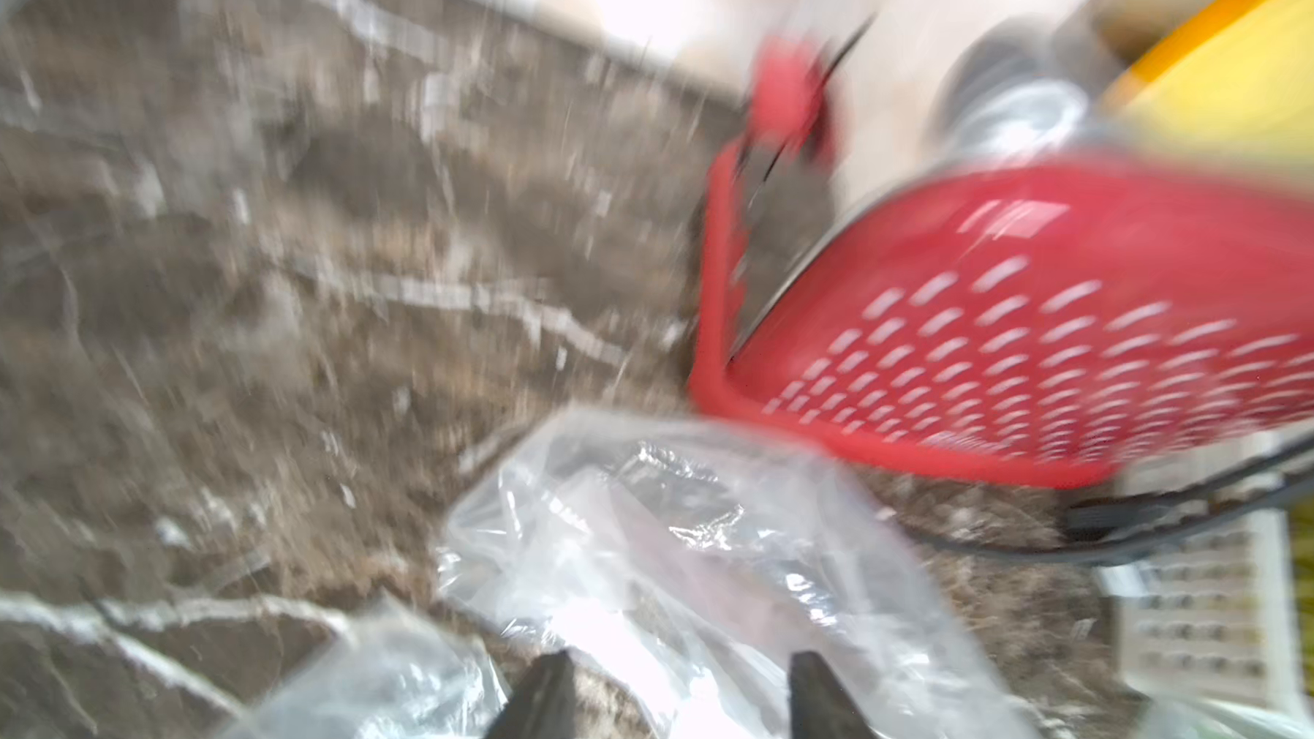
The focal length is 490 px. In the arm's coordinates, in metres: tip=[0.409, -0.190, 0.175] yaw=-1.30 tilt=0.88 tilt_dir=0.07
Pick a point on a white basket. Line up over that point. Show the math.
White basket: pixel (1205, 631)
Spot straight below the gripper: (599, 642)
Offset right in the image ≈ 0.295 m
Offset up in the image ≈ 0.003 m
Image right, in the arm's axes = (cos(yaw), sin(yaw)) = (cos(-1.30), sin(-1.30)) = (0.267, -0.964)
Image up, in the arm's axes = (-sin(yaw), cos(yaw)) = (0.964, 0.267)
Move = offset right · image right + offset up · image up = 0.295 · (0.267, -0.964) + 0.003 · (0.964, 0.267) = (0.082, -0.284) m
New position = tip + move = (0.409, -0.190) + (0.082, -0.284) = (0.491, -0.474) m
Length of the move = √(0.082² + (-0.284)²) = 0.296 m
Already lined up (within 0.02 m)? 0.296 ≥ 0.02, so no
